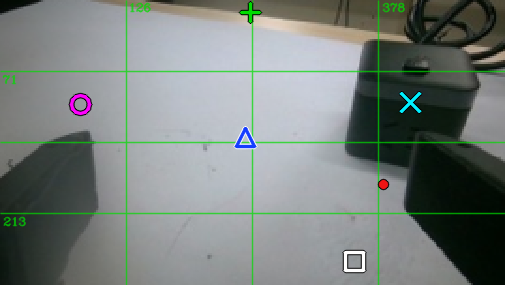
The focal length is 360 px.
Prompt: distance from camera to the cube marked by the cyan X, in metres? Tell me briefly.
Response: 0.203 meters, roughly.

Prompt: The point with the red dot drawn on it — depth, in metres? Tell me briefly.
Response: Roughly 0.216 meters from the viewpoint.

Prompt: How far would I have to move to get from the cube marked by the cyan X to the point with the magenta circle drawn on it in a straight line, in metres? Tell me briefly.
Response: Just about 0.246 meters.

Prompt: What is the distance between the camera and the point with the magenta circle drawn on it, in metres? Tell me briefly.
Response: About 0.292 meters from the camera.

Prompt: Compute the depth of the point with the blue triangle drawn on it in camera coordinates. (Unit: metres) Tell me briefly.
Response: It's 0.252 meters away.

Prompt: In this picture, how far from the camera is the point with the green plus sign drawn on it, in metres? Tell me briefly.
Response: Roughly 1.556 meters.

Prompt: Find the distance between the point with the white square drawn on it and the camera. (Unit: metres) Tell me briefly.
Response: Roughly 0.175 meters.

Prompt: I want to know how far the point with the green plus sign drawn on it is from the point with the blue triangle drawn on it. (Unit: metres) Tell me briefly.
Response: roughly 1.420 meters

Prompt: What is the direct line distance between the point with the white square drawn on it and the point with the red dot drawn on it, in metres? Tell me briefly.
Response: My estimate is 0.058 meters.

